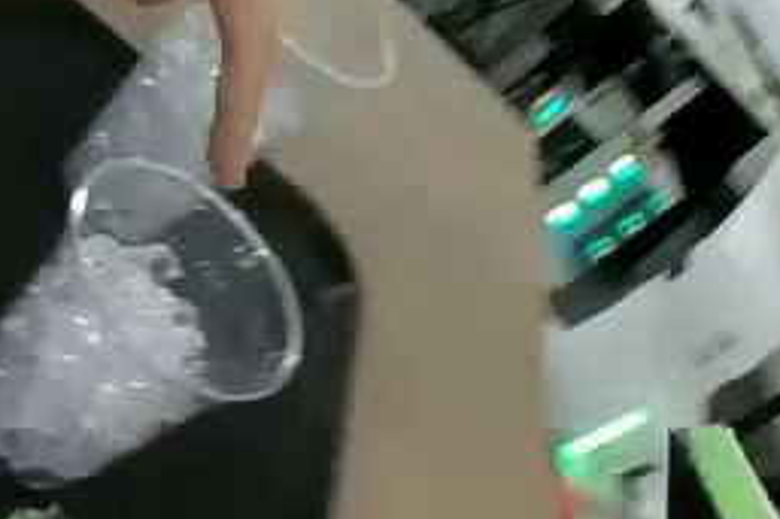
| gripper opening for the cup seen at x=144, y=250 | 3 in |
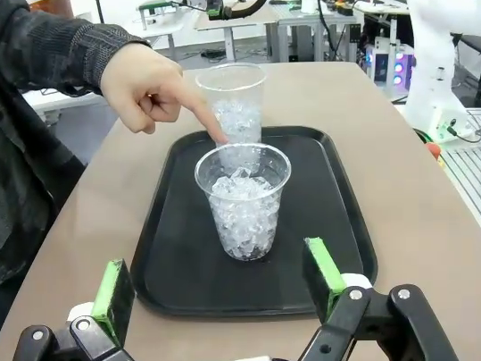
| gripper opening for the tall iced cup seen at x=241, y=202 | 3 in |
